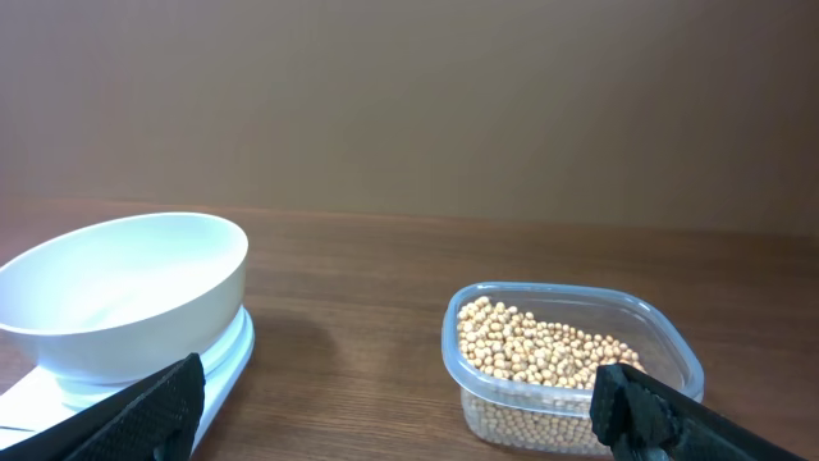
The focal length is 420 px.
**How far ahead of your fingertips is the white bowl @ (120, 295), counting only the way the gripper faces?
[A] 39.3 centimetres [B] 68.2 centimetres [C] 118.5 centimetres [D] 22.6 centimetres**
[D]

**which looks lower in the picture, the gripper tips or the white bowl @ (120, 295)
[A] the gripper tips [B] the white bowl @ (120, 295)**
[A]

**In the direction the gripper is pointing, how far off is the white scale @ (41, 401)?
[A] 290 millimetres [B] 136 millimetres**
[B]

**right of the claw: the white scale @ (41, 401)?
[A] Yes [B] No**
[B]

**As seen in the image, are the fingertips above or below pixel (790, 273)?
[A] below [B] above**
[A]

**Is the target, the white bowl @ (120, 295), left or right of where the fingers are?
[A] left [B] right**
[A]

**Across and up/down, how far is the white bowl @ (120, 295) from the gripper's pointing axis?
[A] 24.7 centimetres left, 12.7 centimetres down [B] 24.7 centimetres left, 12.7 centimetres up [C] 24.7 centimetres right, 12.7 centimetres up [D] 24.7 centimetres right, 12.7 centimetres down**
[A]

